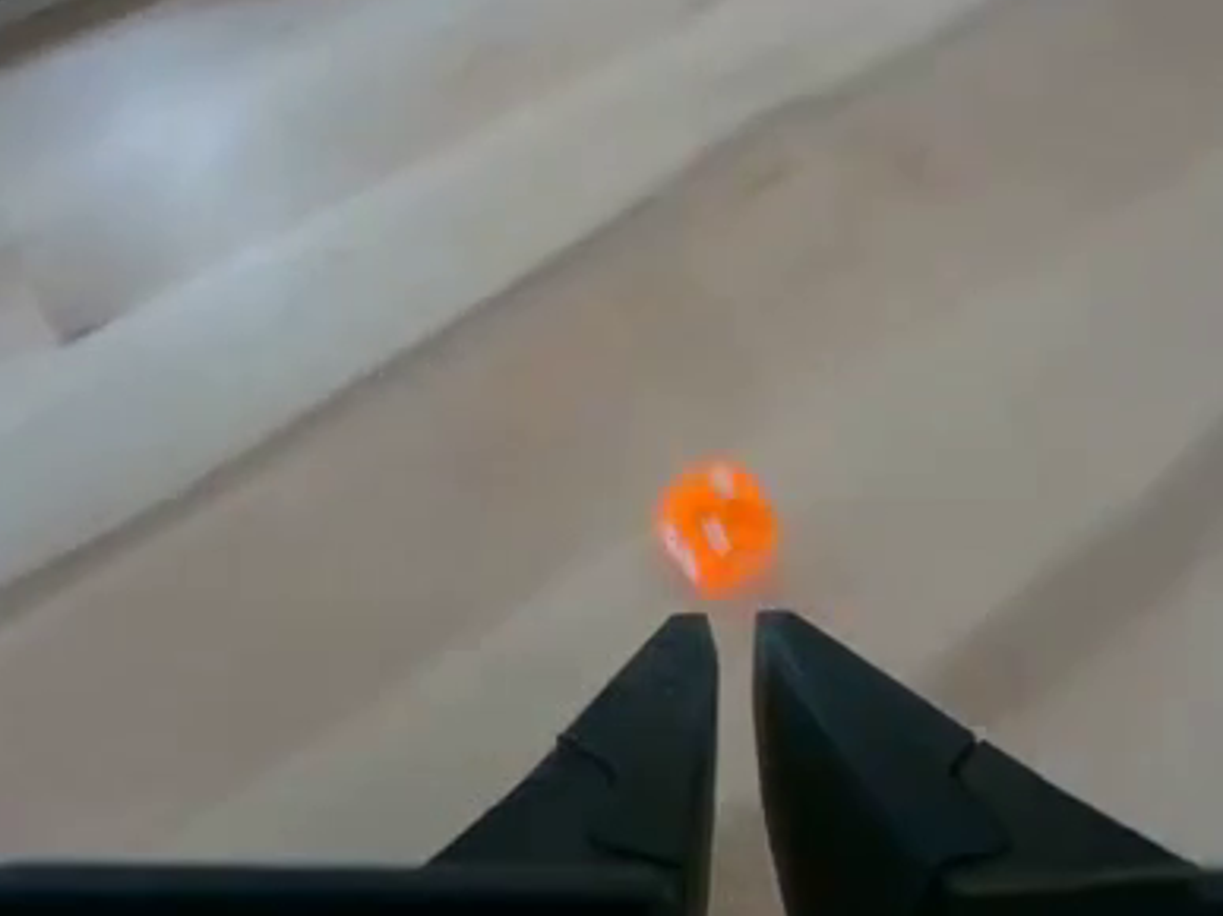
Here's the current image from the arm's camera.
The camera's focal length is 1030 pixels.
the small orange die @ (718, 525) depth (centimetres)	16
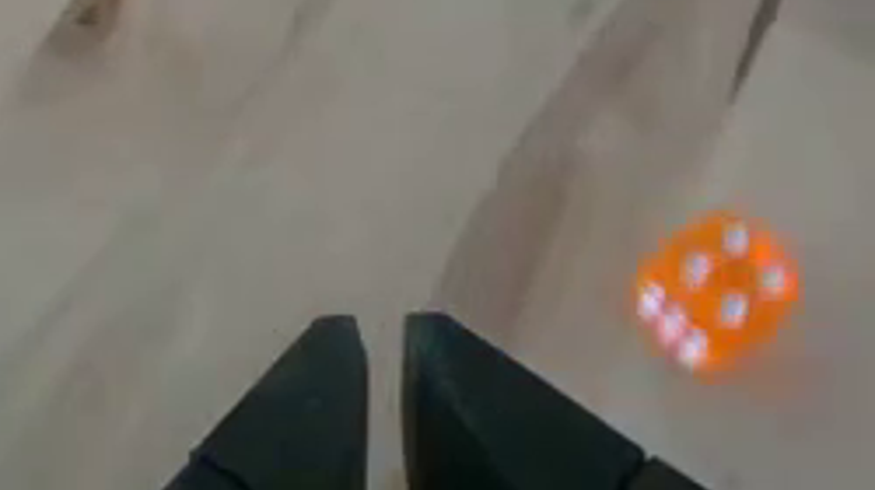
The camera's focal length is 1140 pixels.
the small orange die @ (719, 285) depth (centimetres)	13
